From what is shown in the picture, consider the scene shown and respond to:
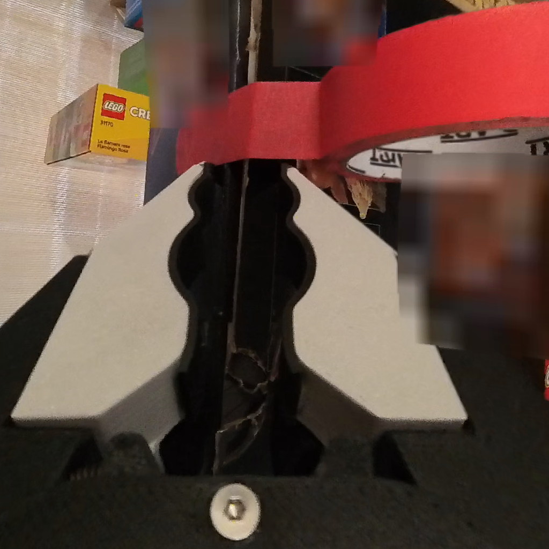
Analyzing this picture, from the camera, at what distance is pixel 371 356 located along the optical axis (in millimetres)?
77

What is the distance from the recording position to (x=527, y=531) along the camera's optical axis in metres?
0.059

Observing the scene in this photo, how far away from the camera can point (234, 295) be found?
0.466 ft

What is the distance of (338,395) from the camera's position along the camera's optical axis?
0.233ft

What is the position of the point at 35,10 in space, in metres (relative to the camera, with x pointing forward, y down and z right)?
(0.523, -0.365, -0.330)

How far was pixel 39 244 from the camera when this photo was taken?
0.556 meters

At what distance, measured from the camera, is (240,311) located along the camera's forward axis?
143mm

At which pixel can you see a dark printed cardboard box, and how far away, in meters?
(250, 8), 0.136 meters

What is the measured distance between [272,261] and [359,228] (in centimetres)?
5.0

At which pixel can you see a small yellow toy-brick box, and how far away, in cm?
(99,125), 34.8 cm

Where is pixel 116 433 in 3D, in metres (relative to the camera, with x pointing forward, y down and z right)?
(0.067, 0.022, -0.024)

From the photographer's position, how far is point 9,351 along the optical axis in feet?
0.244

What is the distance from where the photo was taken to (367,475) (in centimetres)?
6.3
